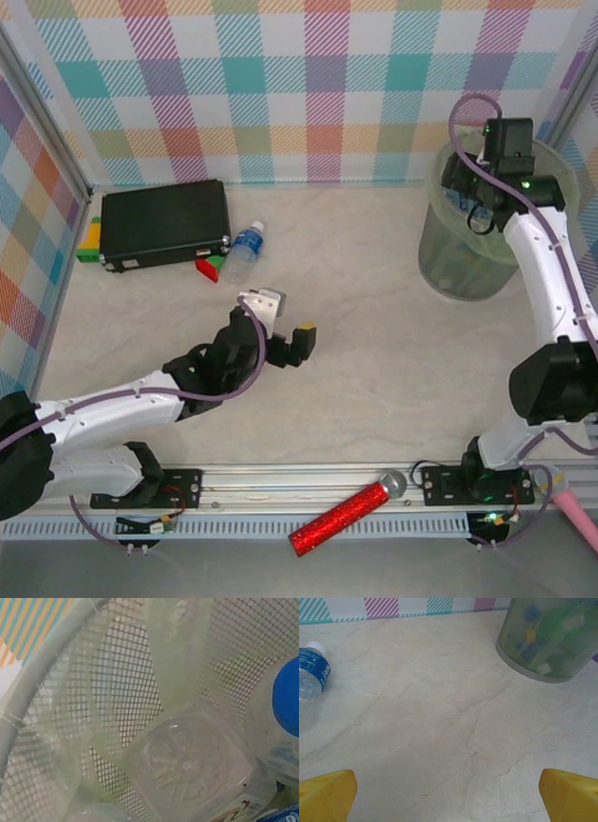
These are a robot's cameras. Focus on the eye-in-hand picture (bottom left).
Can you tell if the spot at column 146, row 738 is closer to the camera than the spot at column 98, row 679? No.
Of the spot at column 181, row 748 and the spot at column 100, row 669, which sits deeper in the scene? The spot at column 181, row 748.
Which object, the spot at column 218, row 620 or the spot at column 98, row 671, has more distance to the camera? The spot at column 218, row 620.
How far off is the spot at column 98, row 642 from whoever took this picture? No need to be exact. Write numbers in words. Eighteen centimetres.
